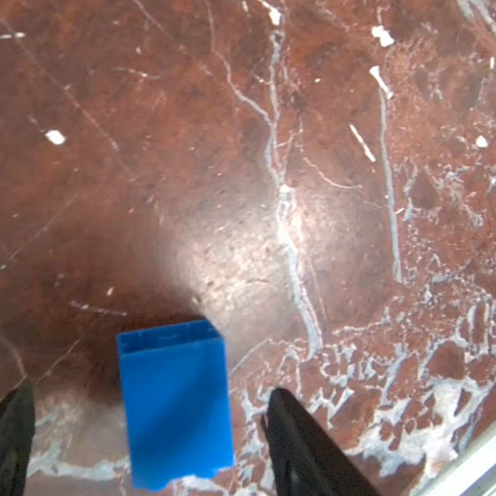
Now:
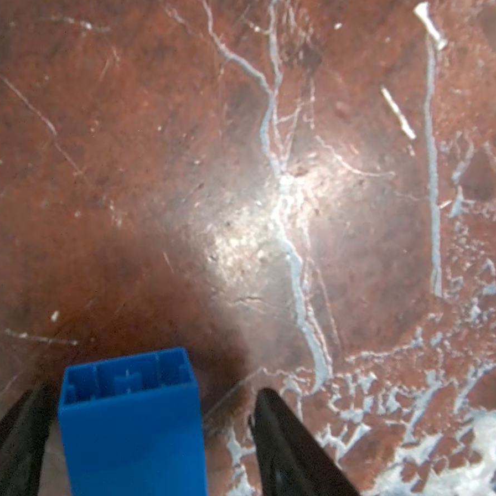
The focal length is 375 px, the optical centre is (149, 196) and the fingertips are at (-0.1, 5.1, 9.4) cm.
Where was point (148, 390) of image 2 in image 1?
[187, 343]
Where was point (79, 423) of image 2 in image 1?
[136, 367]
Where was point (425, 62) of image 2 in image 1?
[379, 107]
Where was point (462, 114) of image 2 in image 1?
[407, 145]
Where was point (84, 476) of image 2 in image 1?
[140, 415]
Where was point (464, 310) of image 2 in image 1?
[419, 294]
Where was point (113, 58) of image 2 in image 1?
[161, 98]
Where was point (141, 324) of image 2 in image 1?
[176, 299]
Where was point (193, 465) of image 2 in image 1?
[220, 410]
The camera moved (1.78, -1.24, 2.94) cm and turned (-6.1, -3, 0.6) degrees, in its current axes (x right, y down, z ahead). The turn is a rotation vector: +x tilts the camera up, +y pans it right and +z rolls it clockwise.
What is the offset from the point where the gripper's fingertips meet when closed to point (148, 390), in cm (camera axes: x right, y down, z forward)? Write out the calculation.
Same point in image 1: (187, 343)
Lens distortion: small
With the camera's turn undone = (187, 343) rotated by (6.1, 3, -0.6) degrees = (207, 299)
Disparity in y = 299 - 390 = -91 px
Pixels from centre = 299 - 196 = 103 px
Depth = (focal length × move down - pixels from centre × move ahead) / disparity = (375 × (-1.24) - 103 × 2.94) / (-91) = (-465 - 302.82) / (-91) = -767.82 / (-91) = 8.4 cm
Right of the camera ≈ 0.0 cm
Down from the camera ≈ 4.1 cm
Offset = (right, down, depth) - fingertips = (0.0, 4.1, 8.4) - (-0.1, 5.1, 9.4) = (0.1, -1.0, -1.0) cm
If I closed now, would that point be between the fingertips? maybe
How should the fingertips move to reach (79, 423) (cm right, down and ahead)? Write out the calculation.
Same point in image 1: (136, 367)
Lens distortion: small
With the camera's turn undone = (136, 367) rotated by (6.1, 3, -0.6) degrees = (157, 321)
Disparity in y = 321 - 423 = -102 px
Pixels from centre = 321 - 196 = 125 px
Depth = (focal length × move down - pixels from centre × move ahead) / disparity = (375 × (-1.24) - 125 × 2.94) / (-102) = (-465 - 367.5) / (-102) = -832.5 / (-102) = 8.2 cm
Right of the camera ≈ -1.5 cm
Down from the camera ≈ 4.6 cm
Offset = (right, down, depth) - fingertips = (-1.5, 4.6, 8.2) - (-0.1, 5.1, 9.4) = (-1.4, -0.5, -1.2) cm
If I closed now, would that point be between the fingertips? yes
